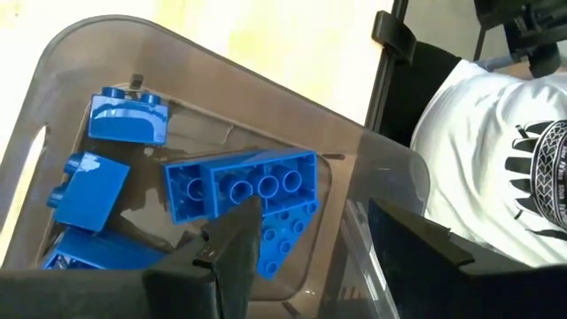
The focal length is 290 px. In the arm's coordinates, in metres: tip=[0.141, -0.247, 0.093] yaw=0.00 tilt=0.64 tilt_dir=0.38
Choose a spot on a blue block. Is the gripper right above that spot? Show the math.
Blue block: at (125, 120)
Where the gripper would land: (248, 188)
Offset right in the image ~ -0.054 m
Offset up in the image ~ 0.035 m
Image right, in the arm's axes = (cos(yaw), sin(yaw)) = (cos(0.00), sin(0.00)) = (1.000, 0.000)
Image up, in the arm's axes = (-sin(yaw), cos(yaw)) = (0.000, 1.000)
Move = offset right * image right + offset up * image up = -0.054 * (1.000, 0.000) + 0.035 * (0.000, 1.000) = (-0.054, 0.035) m
Goal = tip + move = (0.141, -0.247) + (-0.054, 0.035) = (0.087, -0.212) m
Distance to move = sqrt((-0.054)**2 + 0.035**2) = 0.064 m
Lined up (within 0.02 m)? 0.064 >= 0.02, so no
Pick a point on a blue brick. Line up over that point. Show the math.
Blue brick: at (272, 174)
Where the gripper would land: (248, 188)
Offset right in the image ~ 0.016 m
Offset up in the image ~ 0.005 m
Image right, in the arm's axes = (cos(yaw), sin(yaw)) = (cos(0.00), sin(0.00)) = (1.000, 0.000)
Image up, in the arm's axes = (-sin(yaw), cos(yaw)) = (0.000, 1.000)
Move = offset right * image right + offset up * image up = 0.016 * (1.000, 0.000) + 0.005 * (0.000, 1.000) = (0.016, 0.005) m
Goal = tip + move = (0.141, -0.247) + (0.016, 0.005) = (0.157, -0.242) m
Distance to move = sqrt(0.016**2 + 0.005**2) = 0.017 m
Lined up to begin with (within 0.02 m)? 0.017 < 0.02, so yes
